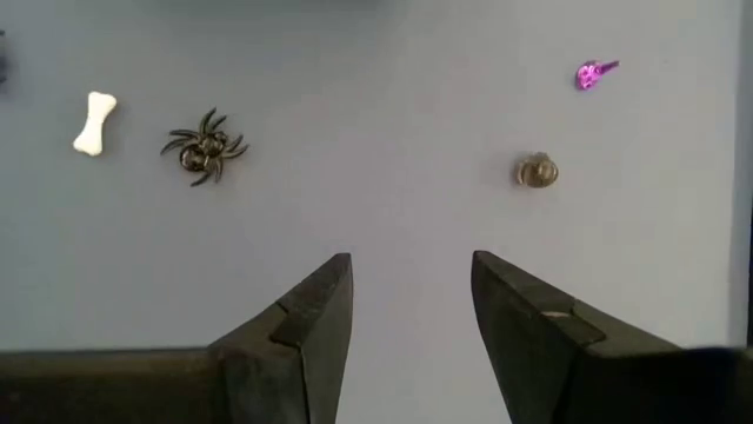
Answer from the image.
Left or right: where is the tiny brown skull-like trinket located at (537, 172) relative to the jaws?

right

am i left of the black spider located at (207, 148)
Reply YES or NO.

NO

Vertical offset of the black spider located at (207, 148) w.r.t. gripper axis, end-effector frame. I need it in centimeters.

2.3 up

What's the camera depth reading for the black spider located at (207, 148) in centimeters? Number only.

16.7

